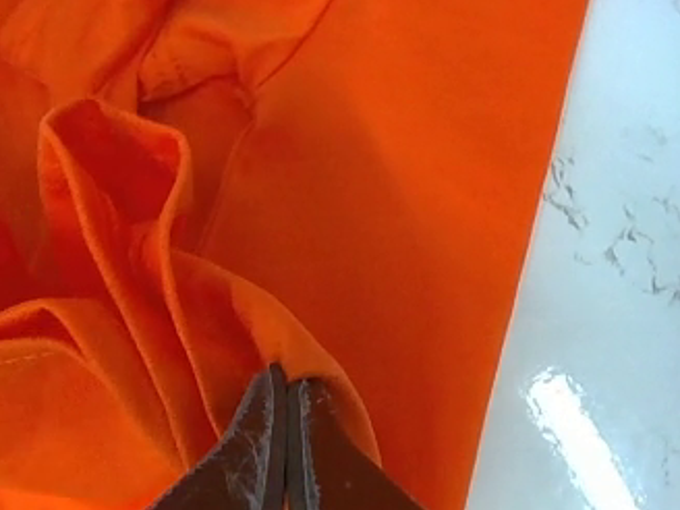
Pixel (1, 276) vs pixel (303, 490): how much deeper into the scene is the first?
~116 millimeters
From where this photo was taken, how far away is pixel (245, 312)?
~165 millimeters
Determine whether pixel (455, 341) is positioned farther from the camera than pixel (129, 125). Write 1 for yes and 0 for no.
1
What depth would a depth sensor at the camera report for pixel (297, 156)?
~262 millimeters
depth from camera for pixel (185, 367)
~161 millimeters
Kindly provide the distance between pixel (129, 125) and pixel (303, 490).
~126 millimeters
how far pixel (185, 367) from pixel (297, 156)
~116 millimeters
